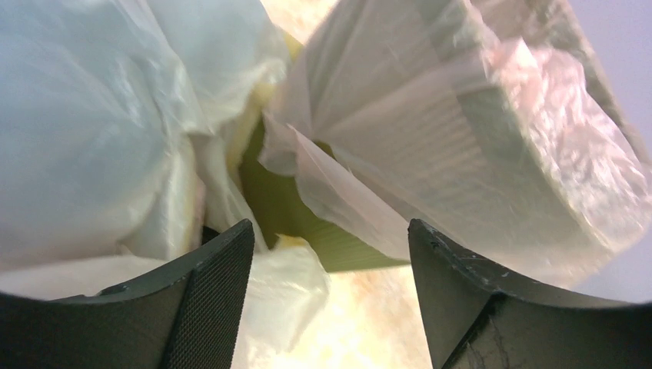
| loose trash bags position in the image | column 84, row 131 |
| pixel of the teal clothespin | Not in frame |
